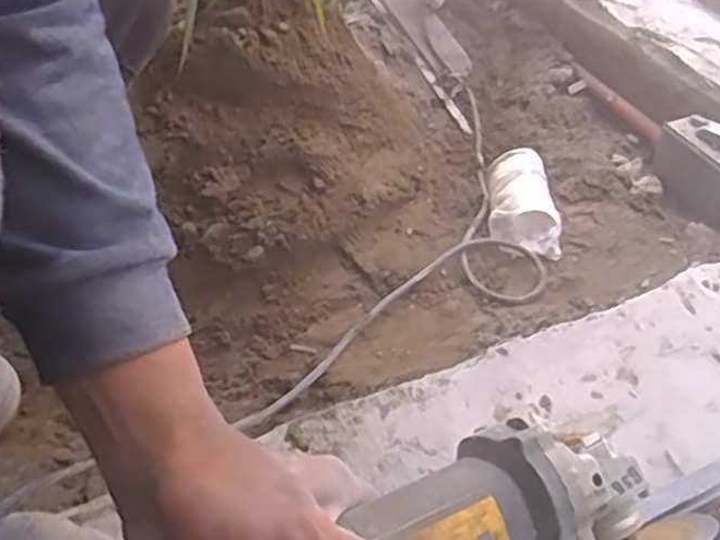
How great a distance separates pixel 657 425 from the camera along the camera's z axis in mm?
530

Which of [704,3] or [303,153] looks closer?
[303,153]

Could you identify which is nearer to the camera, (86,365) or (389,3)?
(86,365)

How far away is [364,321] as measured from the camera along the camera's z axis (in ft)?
2.380

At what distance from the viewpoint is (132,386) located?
1.033 feet

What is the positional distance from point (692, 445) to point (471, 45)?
82.5 centimetres

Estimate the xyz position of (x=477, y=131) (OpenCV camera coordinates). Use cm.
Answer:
(16.5, -19.3, 104.2)

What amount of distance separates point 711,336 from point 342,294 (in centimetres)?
34.2

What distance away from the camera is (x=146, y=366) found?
12.60 inches

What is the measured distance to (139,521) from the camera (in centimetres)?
32.6

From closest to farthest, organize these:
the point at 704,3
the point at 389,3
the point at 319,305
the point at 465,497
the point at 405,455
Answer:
1. the point at 465,497
2. the point at 405,455
3. the point at 319,305
4. the point at 704,3
5. the point at 389,3

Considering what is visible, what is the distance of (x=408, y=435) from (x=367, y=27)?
0.751 metres

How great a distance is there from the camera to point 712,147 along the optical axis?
0.856 metres

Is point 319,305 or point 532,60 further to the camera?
point 532,60

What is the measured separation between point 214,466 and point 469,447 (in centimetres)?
14.5

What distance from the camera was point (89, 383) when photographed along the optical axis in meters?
0.317

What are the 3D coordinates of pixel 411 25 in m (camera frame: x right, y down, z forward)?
(0.084, -0.400, 1.215)

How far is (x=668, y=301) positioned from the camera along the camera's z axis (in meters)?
0.625

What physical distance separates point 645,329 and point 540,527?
280mm

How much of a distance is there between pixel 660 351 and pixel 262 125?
1.538ft

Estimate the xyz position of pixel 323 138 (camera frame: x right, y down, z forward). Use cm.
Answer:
(-4.0, -14.8, 84.3)

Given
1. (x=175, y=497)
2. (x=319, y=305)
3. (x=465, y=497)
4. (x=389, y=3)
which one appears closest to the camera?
(x=175, y=497)

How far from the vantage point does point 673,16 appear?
1.060 m
